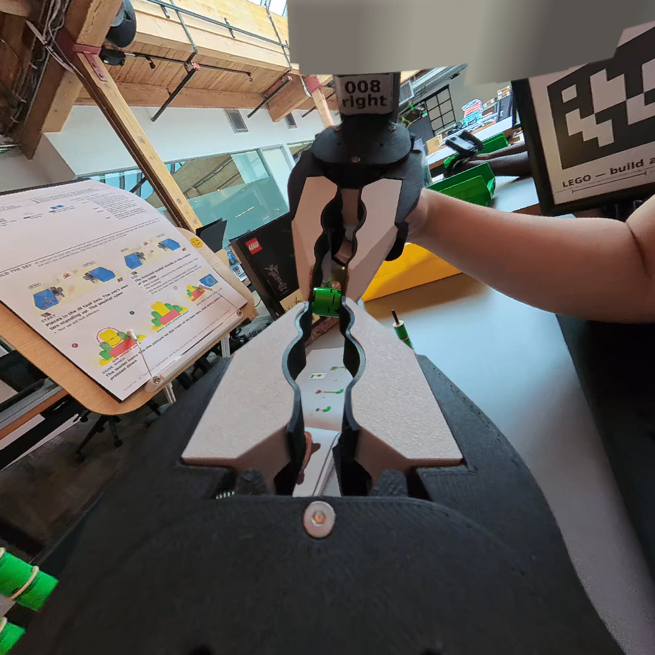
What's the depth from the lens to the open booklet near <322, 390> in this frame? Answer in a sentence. The camera is separated from the open booklet near <322, 390> by 45.2 cm.
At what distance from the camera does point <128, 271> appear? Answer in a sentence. From where the picture was taken, point <128, 271> is about 46.7 cm away.
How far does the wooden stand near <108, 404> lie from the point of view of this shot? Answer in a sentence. The camera sees the wooden stand near <108, 404> at a depth of 38.4 cm.
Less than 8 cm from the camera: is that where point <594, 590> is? No
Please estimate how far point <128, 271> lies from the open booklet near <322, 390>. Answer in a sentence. The straight-line distance between point <128, 271> and the open booklet near <322, 390> is 38.5 cm.
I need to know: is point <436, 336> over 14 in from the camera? Yes
